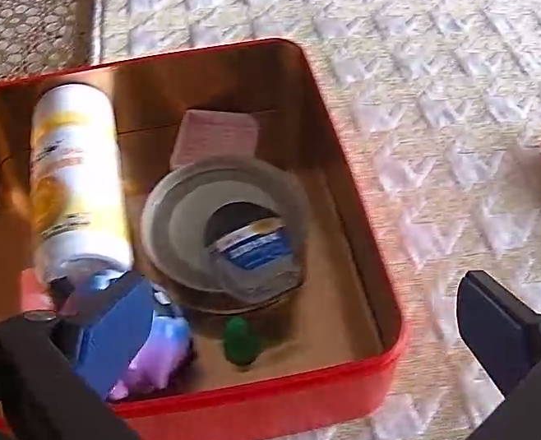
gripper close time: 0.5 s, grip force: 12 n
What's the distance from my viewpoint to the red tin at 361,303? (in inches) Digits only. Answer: 11.4
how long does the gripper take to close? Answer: the gripper takes 0.5 s to close.
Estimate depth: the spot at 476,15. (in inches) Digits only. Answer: 16.8
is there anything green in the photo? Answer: yes, there's a small green object.
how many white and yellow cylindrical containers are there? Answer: there is one white and yellow cylindrical container.
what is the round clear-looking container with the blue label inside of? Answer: it's inside the red-rimmed box.
